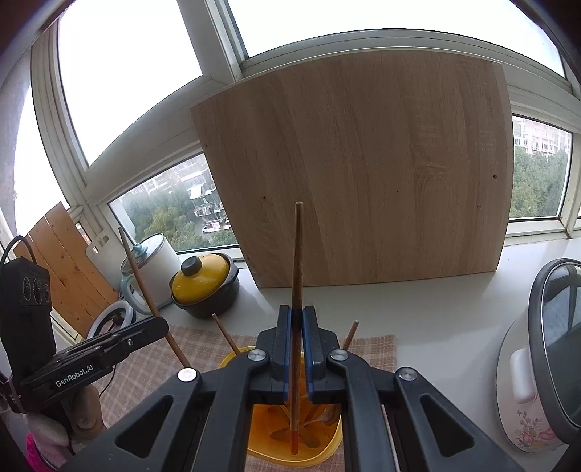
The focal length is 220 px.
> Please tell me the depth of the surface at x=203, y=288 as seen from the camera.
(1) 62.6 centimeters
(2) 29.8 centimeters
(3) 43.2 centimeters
(3) 43.2 centimeters
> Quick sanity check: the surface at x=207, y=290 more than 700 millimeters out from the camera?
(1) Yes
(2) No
(2) No
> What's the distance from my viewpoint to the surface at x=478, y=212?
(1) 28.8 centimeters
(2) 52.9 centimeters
(1) 28.8 centimeters
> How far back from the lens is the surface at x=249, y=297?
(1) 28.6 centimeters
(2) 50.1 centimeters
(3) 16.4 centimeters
(2) 50.1 centimeters
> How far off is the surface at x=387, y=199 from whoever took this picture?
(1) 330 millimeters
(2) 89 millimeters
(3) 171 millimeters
(1) 330 millimeters
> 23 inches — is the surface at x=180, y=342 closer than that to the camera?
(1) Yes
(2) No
(1) Yes
